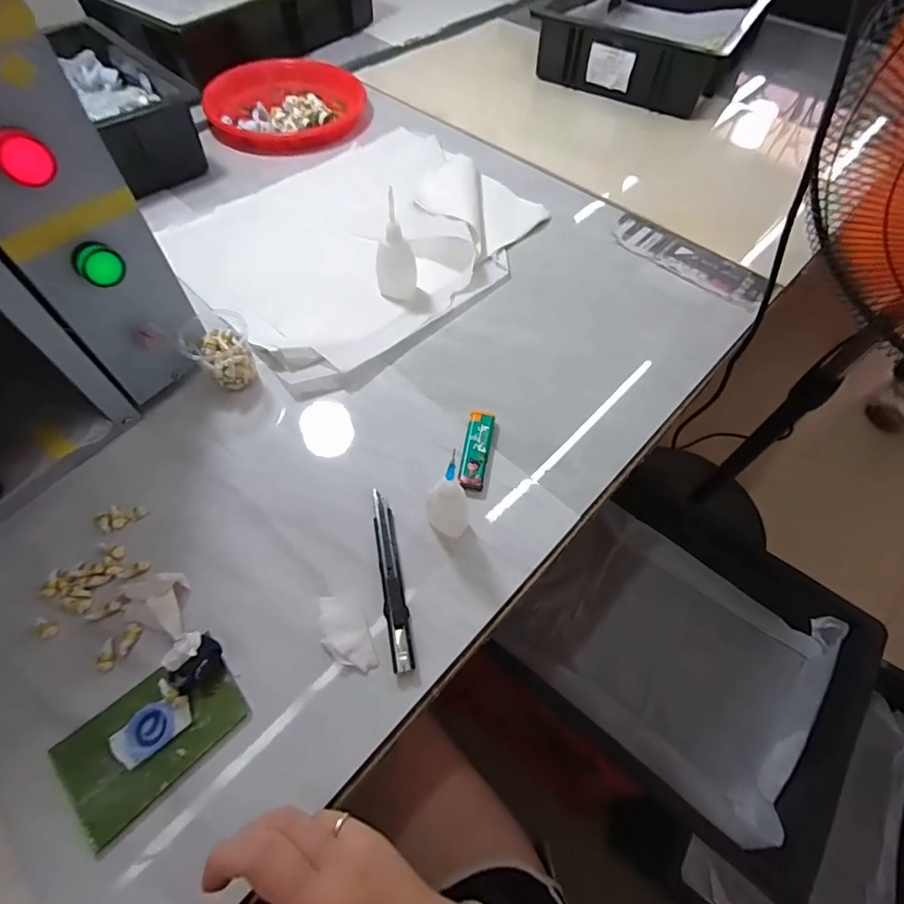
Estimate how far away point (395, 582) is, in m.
0.342
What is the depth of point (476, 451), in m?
0.408
